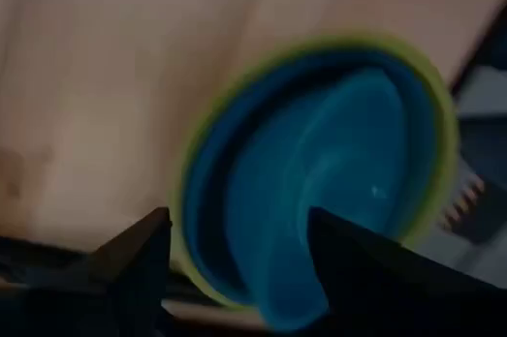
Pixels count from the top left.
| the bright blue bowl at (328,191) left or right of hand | right |
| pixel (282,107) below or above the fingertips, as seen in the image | above |
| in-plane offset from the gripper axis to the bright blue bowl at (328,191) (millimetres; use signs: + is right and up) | (+58, -24) |
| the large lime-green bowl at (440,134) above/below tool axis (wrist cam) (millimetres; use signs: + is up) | +8 |
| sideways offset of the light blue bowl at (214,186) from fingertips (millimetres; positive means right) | -10 |
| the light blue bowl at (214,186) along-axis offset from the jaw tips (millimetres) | 64 |
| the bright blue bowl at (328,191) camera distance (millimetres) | 191 |
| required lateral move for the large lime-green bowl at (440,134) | right |
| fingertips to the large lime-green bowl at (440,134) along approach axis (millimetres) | 91 |
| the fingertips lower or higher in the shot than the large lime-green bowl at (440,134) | lower |
